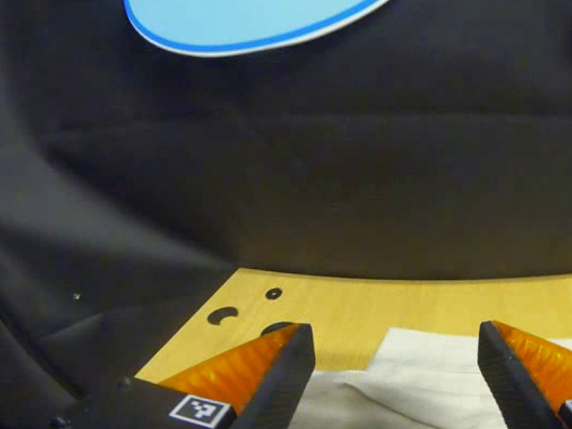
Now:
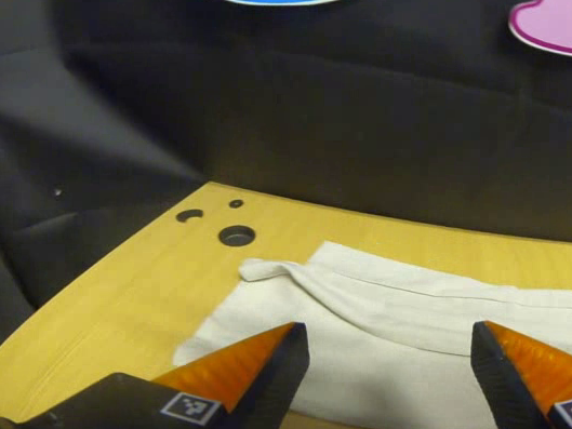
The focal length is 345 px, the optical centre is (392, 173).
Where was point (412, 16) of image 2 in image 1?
[453, 31]
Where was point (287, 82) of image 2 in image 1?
[302, 147]
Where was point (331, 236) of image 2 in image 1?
[394, 318]
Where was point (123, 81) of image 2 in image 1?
[109, 169]
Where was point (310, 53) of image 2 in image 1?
[324, 105]
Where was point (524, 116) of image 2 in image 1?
out of view
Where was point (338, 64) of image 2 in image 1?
[366, 113]
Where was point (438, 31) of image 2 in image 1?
[492, 47]
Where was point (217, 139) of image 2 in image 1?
[235, 223]
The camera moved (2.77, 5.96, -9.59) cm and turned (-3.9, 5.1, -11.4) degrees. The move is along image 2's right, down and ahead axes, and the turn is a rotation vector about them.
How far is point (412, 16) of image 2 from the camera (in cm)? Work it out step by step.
Same point in image 1: (453, 31)
Lens distortion: too large to triangulate
Depth by eye ≈ 32.5 cm
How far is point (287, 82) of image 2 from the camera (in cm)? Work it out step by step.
Same point in image 1: (302, 147)
Lens distortion: too large to triangulate
Depth by eye ≈ 39.3 cm
